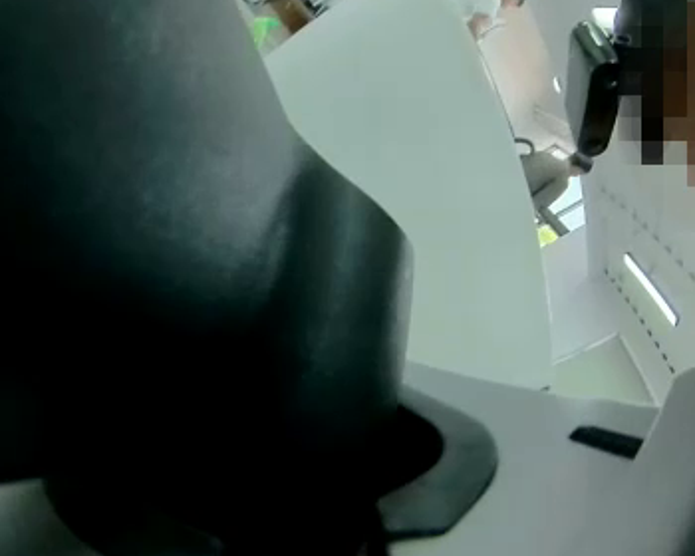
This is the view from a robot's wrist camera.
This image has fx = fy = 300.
closer one? the point at <346, 68> / the point at <467, 356> Answer: The point at <346, 68>
Of the point at <358, 126> and the point at <521, 356>, which has the smaller depth? Answer: The point at <358, 126>
What depth would a depth sensor at the camera report for the point at <421, 46>? Answer: 0.405 meters
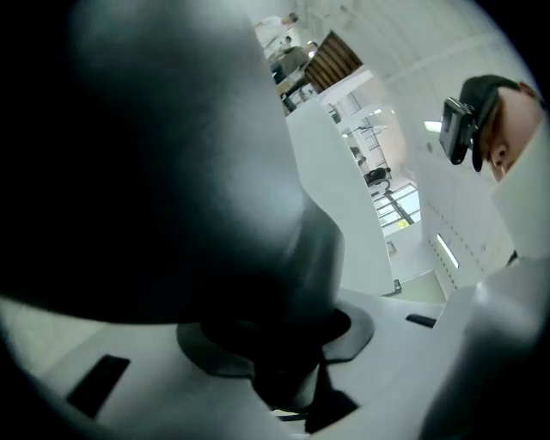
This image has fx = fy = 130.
closer one? the point at <381, 247> / the point at <339, 126> Answer: The point at <381, 247>
